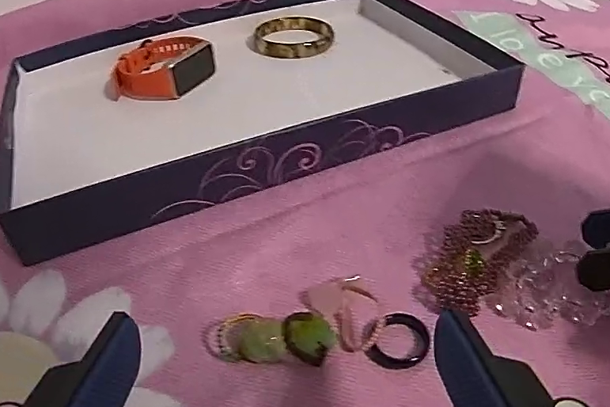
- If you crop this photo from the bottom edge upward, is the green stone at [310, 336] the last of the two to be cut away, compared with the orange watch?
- no
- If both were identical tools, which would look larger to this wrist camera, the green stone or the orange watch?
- the green stone
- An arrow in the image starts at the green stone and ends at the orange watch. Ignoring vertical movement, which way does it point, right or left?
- left
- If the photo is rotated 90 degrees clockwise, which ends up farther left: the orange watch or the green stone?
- the green stone
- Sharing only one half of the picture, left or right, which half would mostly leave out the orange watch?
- right
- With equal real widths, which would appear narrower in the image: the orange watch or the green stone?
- the orange watch
